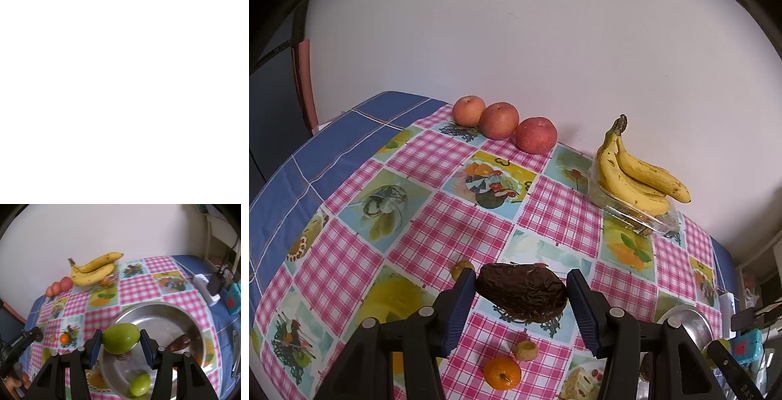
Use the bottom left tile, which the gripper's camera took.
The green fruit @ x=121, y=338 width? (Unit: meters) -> 0.048 meters
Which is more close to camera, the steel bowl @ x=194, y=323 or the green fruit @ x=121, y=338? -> The green fruit
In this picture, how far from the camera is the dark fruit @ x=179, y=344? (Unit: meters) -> 0.153 meters
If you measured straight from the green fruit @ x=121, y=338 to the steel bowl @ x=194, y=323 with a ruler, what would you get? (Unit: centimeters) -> 17.1 centimeters
